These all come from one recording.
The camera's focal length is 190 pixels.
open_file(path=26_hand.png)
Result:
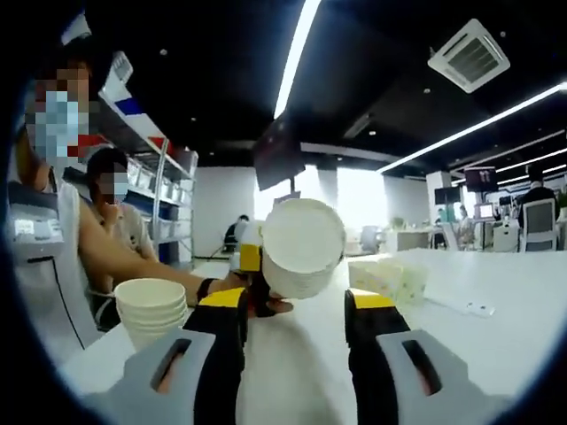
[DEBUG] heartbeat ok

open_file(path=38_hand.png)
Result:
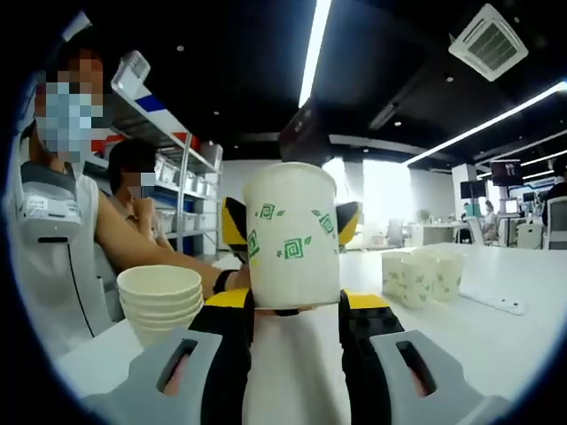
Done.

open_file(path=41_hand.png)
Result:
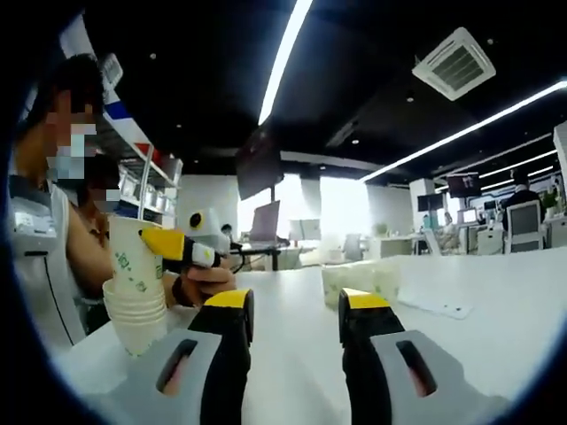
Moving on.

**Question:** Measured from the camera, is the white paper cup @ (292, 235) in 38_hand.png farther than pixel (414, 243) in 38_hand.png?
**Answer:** No

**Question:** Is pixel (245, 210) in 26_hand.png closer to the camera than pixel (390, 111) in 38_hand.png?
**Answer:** No

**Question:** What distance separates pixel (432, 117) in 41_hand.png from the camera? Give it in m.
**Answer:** 2.44 m

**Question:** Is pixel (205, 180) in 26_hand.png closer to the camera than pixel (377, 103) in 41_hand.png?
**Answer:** No

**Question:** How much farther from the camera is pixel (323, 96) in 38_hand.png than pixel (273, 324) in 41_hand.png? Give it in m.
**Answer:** 2.44 m

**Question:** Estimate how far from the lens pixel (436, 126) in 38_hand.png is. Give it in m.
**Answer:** 2.95 m

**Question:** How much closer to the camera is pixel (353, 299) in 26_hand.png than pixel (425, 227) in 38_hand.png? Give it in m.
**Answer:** 3.06 m

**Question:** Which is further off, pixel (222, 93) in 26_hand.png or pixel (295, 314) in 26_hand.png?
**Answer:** Pixel (222, 93) in 26_hand.png

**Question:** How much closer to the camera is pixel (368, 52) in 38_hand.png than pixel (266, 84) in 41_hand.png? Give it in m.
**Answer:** 0.53 m

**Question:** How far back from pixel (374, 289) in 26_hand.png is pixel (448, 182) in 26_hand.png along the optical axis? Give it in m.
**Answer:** 4.61 m

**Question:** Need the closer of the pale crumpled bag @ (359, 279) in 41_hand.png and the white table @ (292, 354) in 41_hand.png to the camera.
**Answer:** The white table

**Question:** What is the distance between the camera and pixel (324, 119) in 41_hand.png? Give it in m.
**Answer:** 3.13 m

